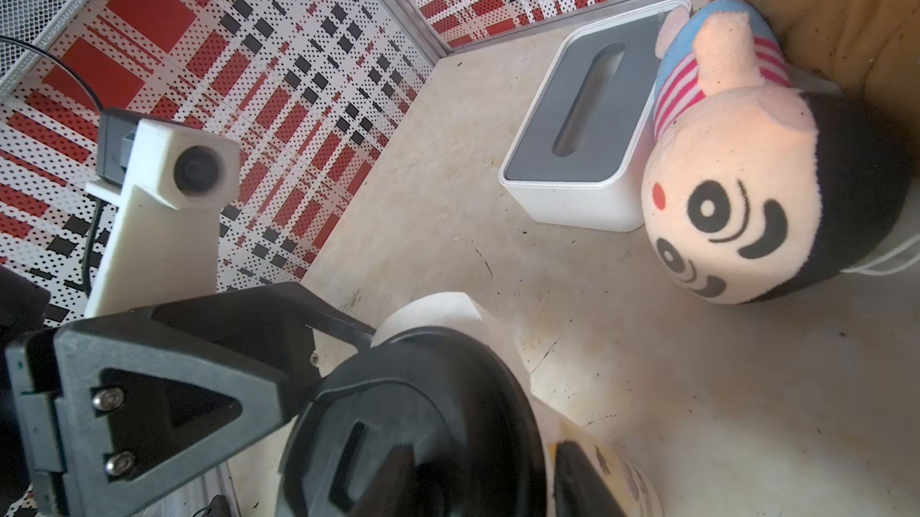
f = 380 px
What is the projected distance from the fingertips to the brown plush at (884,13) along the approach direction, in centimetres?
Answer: 14.3 centimetres
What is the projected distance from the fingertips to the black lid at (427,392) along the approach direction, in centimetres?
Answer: 1.3 centimetres
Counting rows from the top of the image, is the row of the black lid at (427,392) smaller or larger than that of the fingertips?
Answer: smaller
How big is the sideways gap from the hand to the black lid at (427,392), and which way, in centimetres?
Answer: 1.5 centimetres to the left
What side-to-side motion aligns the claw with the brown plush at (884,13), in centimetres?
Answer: 18.4 centimetres to the right
